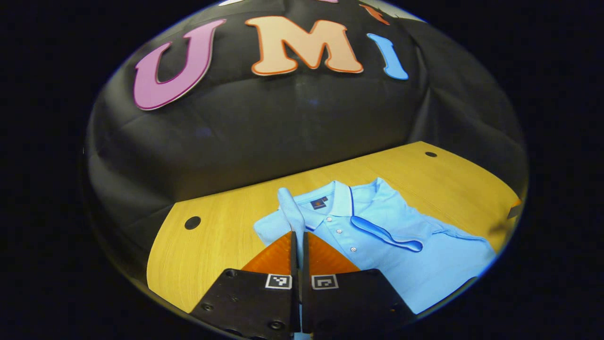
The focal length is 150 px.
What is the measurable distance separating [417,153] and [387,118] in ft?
0.609

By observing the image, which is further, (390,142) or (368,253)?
(390,142)

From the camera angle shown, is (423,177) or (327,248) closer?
(327,248)

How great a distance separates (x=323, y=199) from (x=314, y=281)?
0.268 metres

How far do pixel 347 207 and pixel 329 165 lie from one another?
0.710ft

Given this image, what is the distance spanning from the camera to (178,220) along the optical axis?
0.295m

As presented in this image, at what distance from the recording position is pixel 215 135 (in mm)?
324

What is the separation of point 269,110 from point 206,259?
1.287ft

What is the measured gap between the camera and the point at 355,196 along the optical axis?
310 millimetres

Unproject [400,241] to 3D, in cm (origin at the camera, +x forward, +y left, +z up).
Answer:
(17.2, -15.1, -11.8)

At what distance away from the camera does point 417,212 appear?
215mm

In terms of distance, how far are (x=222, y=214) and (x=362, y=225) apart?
0.308 m

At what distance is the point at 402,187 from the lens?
0.972 feet

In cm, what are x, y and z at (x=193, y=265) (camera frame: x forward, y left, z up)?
(17.0, 19.7, -19.2)

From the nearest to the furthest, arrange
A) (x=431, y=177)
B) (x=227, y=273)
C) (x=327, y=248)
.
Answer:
(x=227, y=273) < (x=327, y=248) < (x=431, y=177)

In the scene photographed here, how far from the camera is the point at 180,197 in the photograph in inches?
14.59

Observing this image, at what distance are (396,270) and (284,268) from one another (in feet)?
0.567

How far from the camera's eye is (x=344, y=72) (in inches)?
12.62

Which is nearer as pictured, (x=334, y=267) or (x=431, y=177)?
(x=334, y=267)

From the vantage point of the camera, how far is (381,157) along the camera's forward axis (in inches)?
17.78

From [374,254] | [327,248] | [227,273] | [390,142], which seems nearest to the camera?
[227,273]

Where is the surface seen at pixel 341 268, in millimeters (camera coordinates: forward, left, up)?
(78, -26, -71)

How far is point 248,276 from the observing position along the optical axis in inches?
2.40
